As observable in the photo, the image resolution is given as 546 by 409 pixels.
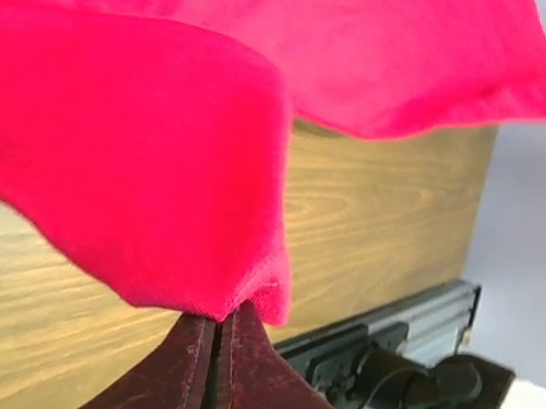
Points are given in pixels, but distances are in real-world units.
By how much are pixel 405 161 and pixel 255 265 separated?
0.47 meters

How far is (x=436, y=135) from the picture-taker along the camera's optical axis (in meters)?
0.63

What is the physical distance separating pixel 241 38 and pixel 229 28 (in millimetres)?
11

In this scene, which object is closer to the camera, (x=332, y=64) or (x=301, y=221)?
(x=332, y=64)

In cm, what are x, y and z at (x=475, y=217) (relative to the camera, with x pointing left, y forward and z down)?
(-27.0, 80.6, 1.8)

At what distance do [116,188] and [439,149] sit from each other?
1.705 feet

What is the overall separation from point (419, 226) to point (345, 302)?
0.15 metres

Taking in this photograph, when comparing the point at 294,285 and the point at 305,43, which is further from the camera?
the point at 294,285

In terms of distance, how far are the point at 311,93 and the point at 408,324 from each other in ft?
1.26

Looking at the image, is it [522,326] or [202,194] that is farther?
[522,326]

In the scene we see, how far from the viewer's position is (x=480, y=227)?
2.770 ft

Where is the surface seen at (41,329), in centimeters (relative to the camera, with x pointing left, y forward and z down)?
(11.9, 29.5, 6.4)

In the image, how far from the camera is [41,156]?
194mm

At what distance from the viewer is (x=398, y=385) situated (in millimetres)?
556

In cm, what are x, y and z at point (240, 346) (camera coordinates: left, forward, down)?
(0.6, 10.5, 2.5)

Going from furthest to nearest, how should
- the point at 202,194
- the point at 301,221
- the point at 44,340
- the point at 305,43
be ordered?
the point at 301,221, the point at 305,43, the point at 44,340, the point at 202,194

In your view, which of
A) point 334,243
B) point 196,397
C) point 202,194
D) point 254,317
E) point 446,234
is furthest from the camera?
point 446,234

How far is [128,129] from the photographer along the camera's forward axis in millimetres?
202

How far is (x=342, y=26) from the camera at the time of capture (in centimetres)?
41.9

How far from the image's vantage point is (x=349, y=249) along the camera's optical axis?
54.0cm

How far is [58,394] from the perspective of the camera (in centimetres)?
31.2

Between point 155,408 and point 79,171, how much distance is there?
12.6 cm

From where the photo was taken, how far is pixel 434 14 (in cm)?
50.2
